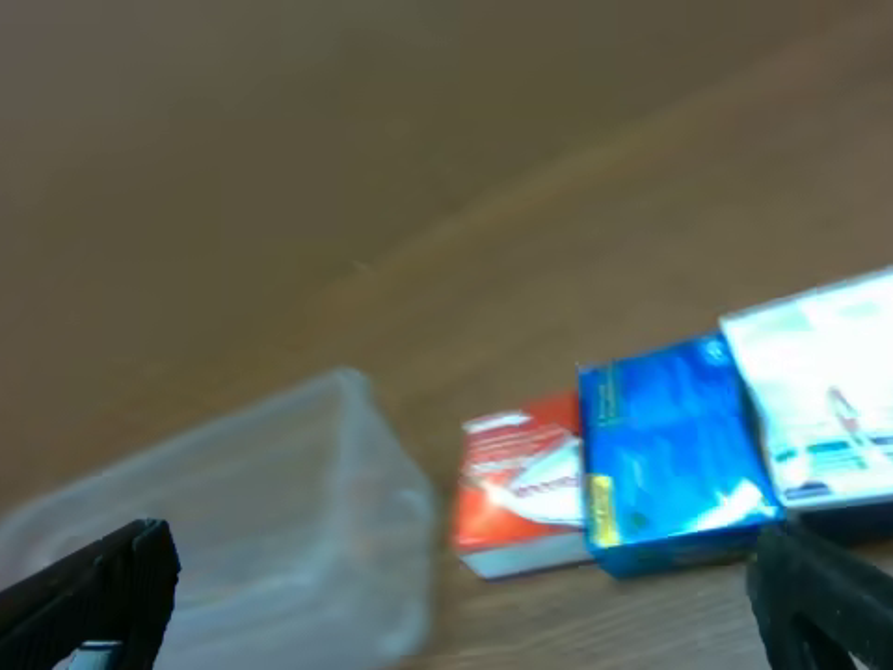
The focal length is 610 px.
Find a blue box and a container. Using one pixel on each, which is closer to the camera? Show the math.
Blue box: pixel (679, 492), depth ≈ 25.9 cm
Container: pixel (287, 490), depth ≈ 40.7 cm
Comparison: 25.9 < 40.7
Answer: blue box
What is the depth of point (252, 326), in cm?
70.6
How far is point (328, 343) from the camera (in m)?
0.581
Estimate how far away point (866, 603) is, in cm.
6.8
